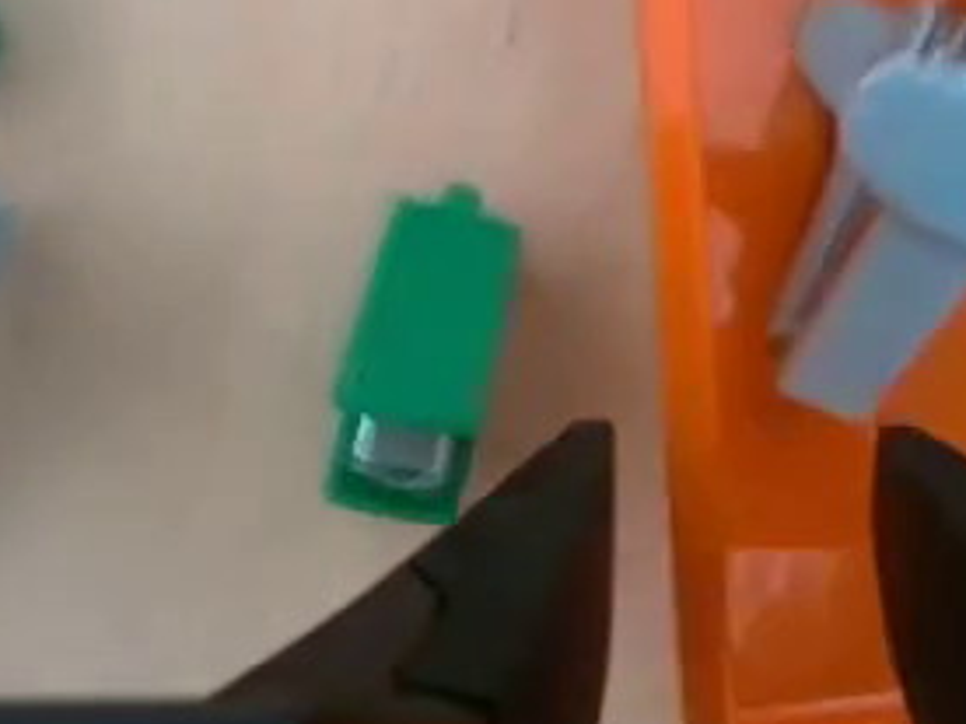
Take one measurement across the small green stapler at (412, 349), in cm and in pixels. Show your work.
Physical span ≈ 1.9 cm
Endpoints: (352, 331), (496, 374)
Span in the image = √((496 - 352)² + (374 - 331)²) = 150 px
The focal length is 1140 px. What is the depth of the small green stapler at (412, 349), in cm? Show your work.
Depth = focal length · physical span / span in the image = 1140 · 1.9 / 150 = 14.4 cm
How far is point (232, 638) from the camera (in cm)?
15.8
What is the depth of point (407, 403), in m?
0.141
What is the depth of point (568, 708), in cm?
7.9
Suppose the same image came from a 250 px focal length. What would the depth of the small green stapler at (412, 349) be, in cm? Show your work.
Depth = focal length · physical span / span in the image = 250 · 1.9 / 150 = 3.2 cm
